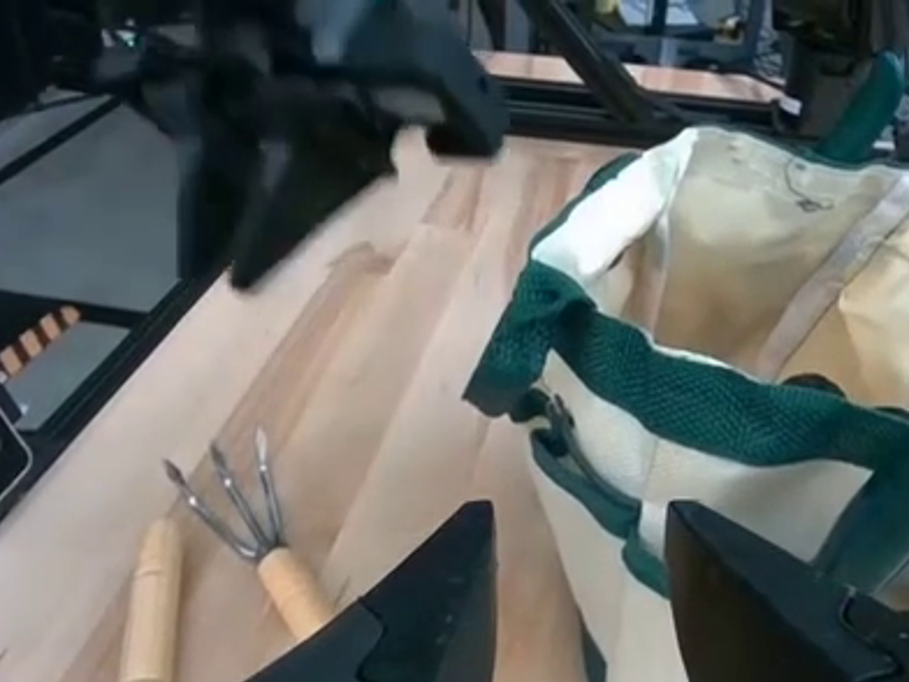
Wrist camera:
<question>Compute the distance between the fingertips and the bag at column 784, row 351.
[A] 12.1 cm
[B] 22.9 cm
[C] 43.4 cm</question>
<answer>[B] 22.9 cm</answer>
